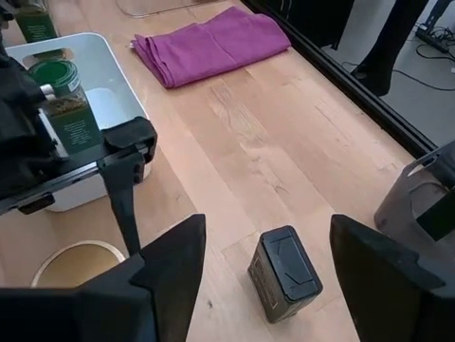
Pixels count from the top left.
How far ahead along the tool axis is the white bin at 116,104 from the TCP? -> 33.4 cm along the approach axis.
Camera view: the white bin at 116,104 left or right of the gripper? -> It's left for the white bin at 116,104.
